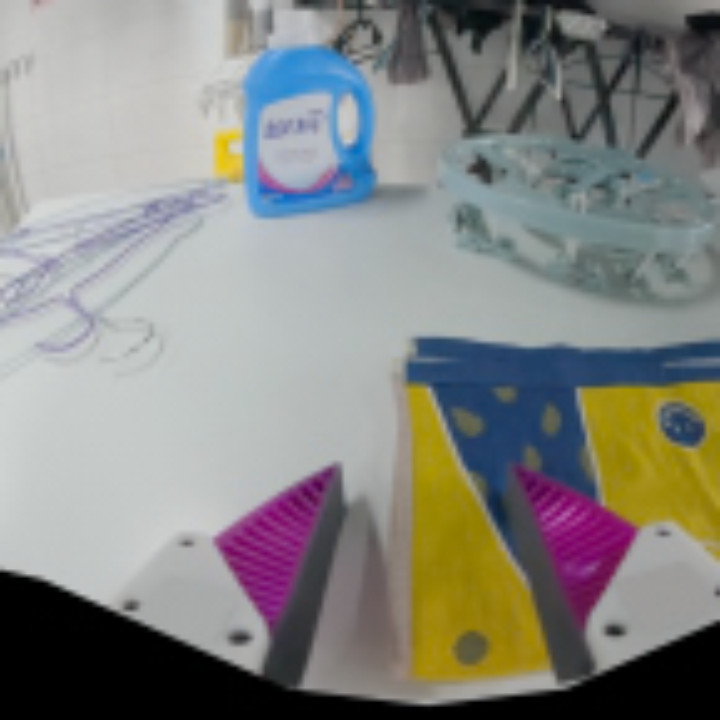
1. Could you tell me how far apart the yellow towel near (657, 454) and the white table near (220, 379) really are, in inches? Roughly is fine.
11
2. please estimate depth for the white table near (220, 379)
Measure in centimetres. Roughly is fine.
28
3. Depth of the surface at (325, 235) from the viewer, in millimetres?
426
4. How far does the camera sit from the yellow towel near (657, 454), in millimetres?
196
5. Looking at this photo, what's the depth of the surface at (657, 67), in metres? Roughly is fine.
0.69
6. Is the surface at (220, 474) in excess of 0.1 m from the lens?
Yes.
